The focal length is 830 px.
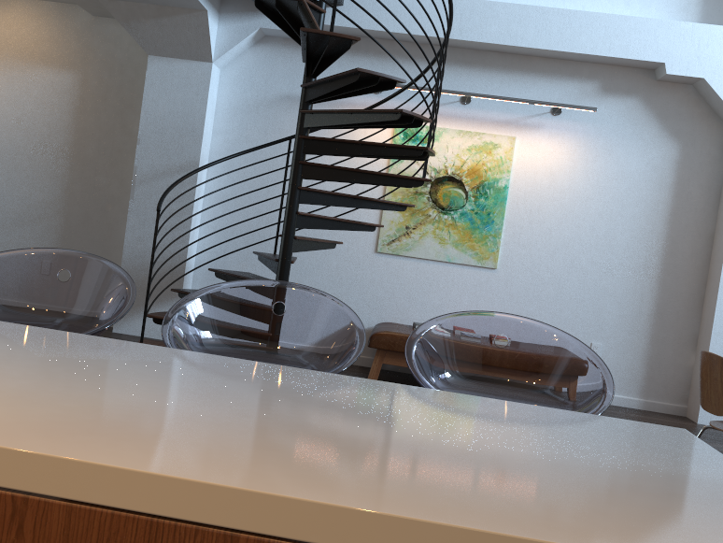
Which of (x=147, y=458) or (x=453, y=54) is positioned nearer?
(x=147, y=458)

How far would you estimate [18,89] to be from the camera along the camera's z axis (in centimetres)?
779

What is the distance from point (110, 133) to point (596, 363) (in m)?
6.50

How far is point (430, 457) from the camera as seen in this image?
49.1 inches

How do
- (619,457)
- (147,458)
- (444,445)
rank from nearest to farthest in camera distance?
1. (147,458)
2. (444,445)
3. (619,457)

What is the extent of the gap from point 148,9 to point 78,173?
1.74 metres

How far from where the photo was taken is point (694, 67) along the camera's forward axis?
7.12 meters

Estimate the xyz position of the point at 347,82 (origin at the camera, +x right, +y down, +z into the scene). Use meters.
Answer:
(-0.09, -1.24, 5.43)

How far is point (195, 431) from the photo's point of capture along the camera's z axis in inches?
46.9

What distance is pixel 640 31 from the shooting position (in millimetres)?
7134

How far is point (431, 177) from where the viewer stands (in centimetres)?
757

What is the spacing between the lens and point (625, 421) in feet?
5.94

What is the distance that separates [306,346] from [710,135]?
6.20m

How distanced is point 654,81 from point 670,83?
0.45 feet

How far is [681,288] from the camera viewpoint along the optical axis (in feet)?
24.5

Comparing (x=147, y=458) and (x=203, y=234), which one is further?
(x=203, y=234)

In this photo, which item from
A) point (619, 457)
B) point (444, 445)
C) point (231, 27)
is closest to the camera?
point (444, 445)

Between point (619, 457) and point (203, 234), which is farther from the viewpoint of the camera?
point (203, 234)

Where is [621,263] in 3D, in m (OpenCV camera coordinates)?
(2.31, -0.08, 7.50)

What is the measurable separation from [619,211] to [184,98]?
4.02 metres

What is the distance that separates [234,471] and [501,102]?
271 inches

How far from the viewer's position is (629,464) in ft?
4.58

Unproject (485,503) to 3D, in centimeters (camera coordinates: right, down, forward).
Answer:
(16, 29, 106)
